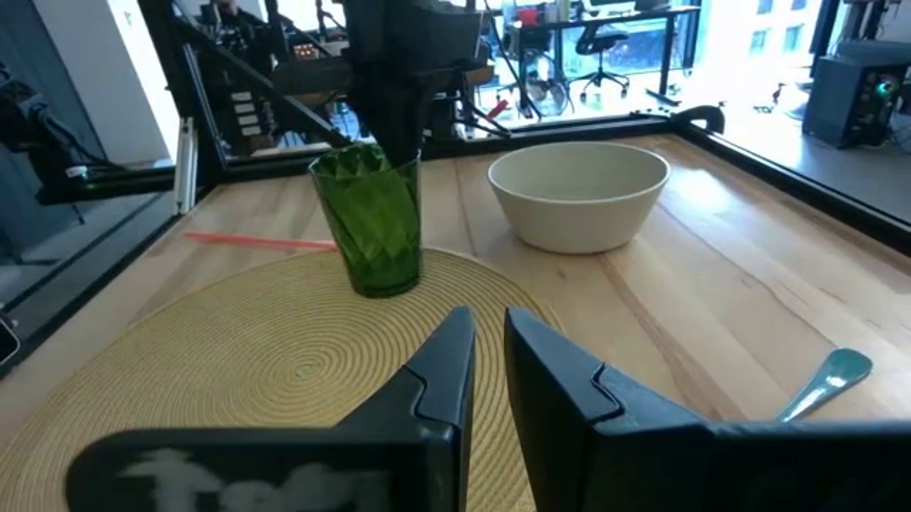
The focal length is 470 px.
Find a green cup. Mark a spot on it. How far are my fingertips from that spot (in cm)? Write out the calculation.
Where the fingertips would meet: pixel (498, 332), depth ≈ 10.9 cm
Green cup: pixel (367, 189), depth ≈ 33.1 cm
Forward = object depth - fingertip depth = 33.1 - 10.9 = 22.2 cm
Right of the fingertips ≈ -7.1 cm
Down from the fingertips ≈ -6.4 cm
Straight-line distance = √(forward² + right² + down²) = √(22.2² + (-7.1)² + (-6.4)²) = 24.2 cm
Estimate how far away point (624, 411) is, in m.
0.061
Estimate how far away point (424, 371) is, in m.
0.073
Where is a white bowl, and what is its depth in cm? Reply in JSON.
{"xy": [577, 189], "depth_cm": 51.7}
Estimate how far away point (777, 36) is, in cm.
371.0
